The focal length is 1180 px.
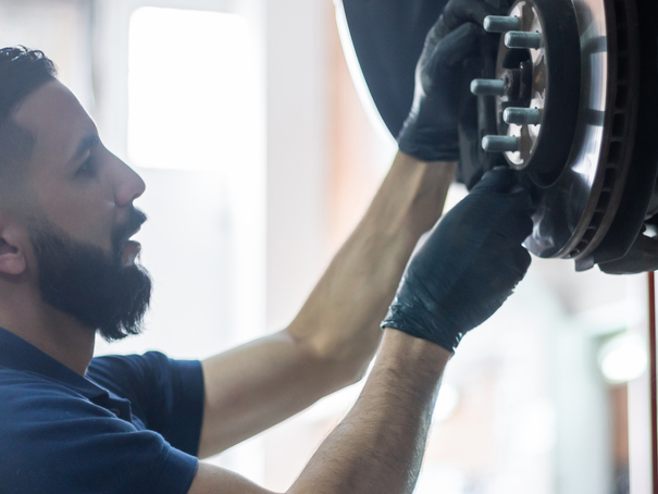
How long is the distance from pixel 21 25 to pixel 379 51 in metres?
7.88

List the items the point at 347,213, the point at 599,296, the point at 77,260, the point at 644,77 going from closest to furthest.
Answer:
the point at 644,77, the point at 77,260, the point at 599,296, the point at 347,213

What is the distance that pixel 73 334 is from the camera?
1417 mm

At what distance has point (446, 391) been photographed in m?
7.62

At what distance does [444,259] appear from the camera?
119cm

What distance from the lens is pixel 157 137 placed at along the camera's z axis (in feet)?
28.9

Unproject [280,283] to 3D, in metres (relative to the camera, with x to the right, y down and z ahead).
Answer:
(-0.34, 0.26, 8.42)

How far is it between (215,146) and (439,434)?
273 centimetres

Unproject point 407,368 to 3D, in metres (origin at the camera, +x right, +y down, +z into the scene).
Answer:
(0.08, 0.12, 1.20)

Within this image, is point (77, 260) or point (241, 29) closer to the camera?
point (77, 260)

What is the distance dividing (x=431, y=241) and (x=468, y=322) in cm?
9

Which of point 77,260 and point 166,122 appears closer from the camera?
point 77,260

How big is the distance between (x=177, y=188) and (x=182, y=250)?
0.46 meters

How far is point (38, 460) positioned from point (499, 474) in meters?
6.64

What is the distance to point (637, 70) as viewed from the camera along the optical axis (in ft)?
3.31

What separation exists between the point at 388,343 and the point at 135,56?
26.2 ft

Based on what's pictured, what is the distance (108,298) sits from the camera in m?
1.40

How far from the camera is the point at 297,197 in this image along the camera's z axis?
8647 millimetres

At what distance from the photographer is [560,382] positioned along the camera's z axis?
6.86 meters

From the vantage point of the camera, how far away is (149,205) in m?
8.68

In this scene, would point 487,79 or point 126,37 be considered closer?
point 487,79

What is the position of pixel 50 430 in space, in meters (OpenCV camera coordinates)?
(-0.25, 0.17, 1.11)

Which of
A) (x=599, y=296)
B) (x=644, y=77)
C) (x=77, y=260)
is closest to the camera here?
(x=644, y=77)
